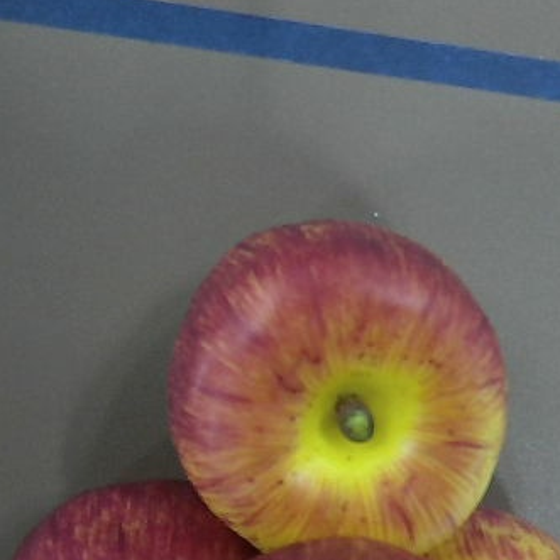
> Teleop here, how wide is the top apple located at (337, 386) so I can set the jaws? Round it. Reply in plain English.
The width of the top apple located at (337, 386) is 6 cm.
